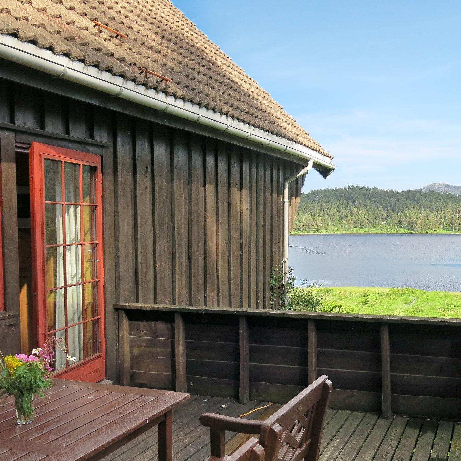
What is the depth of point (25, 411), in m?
1.93
